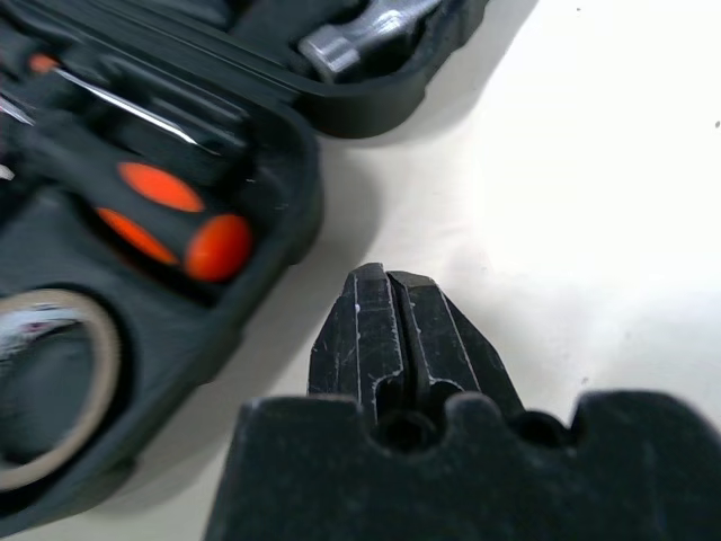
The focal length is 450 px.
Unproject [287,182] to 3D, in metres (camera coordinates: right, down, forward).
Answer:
(-0.023, -0.029, 0.151)

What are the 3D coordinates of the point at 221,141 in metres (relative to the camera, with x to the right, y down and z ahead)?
(-0.047, -0.044, 0.156)

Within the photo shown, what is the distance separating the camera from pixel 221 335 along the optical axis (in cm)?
12.1

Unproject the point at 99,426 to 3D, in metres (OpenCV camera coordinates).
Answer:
(-0.065, 0.040, 0.112)

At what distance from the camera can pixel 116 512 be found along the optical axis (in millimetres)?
121

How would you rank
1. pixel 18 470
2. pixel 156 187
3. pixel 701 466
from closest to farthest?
pixel 701 466, pixel 18 470, pixel 156 187

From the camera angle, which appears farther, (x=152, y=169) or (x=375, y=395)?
(x=152, y=169)

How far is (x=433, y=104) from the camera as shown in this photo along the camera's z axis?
164 mm

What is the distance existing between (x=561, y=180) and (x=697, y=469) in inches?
4.45

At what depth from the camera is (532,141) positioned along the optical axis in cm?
15.3

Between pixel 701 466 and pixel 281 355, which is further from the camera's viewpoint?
pixel 281 355

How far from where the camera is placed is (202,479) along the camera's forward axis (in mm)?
122

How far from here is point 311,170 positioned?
0.134 m

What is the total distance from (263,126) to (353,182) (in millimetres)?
36

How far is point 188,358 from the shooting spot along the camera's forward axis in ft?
0.388

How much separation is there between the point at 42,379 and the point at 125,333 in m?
0.029

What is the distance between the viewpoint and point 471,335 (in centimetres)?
7.5

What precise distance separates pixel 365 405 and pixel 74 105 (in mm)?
171

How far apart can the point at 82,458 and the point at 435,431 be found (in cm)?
9.2

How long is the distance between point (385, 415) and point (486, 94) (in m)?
0.134

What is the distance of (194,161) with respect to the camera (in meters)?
0.153

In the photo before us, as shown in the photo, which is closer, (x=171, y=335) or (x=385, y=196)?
(x=171, y=335)

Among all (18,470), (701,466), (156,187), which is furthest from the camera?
(156,187)
